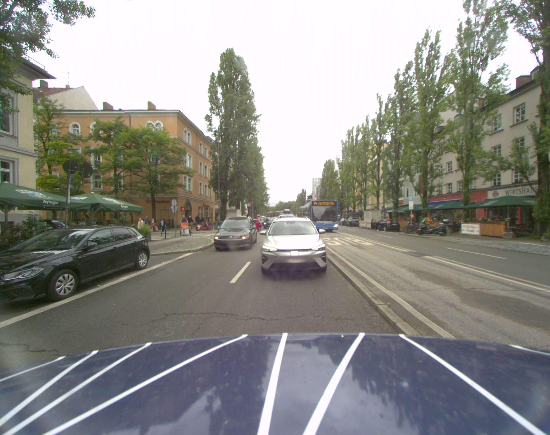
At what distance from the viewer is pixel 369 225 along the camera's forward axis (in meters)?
30.7

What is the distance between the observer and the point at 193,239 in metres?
16.8

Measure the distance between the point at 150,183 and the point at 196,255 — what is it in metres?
23.9

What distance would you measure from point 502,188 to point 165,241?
32.2 metres

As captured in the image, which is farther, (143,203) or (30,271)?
(143,203)

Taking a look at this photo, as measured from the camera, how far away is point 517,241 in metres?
13.9

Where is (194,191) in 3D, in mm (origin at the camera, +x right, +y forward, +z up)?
(-13536, 38908, 4405)

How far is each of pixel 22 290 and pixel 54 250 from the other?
7.69 feet

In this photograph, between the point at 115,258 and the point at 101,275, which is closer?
the point at 101,275

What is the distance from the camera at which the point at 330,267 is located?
286 inches

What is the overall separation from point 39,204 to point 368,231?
25.8 m

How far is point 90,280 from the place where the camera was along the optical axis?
5.40 metres

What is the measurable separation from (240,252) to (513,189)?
27765mm

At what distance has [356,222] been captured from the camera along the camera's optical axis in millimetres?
37492

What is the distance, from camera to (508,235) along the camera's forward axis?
15070mm

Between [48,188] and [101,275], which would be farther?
[48,188]

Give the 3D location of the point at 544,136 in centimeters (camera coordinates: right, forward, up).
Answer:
(1442, 1153, 434)

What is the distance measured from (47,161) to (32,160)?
1616 centimetres

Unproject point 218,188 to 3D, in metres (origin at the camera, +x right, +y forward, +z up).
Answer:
(-8.18, 33.84, 4.26)

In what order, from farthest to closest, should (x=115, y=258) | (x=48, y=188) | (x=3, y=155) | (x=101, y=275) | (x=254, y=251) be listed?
(x=48, y=188) → (x=3, y=155) → (x=254, y=251) → (x=115, y=258) → (x=101, y=275)

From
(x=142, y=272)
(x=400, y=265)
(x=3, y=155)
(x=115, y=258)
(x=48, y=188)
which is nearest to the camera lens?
(x=115, y=258)

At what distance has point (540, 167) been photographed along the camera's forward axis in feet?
45.2

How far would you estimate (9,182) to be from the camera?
1425 centimetres
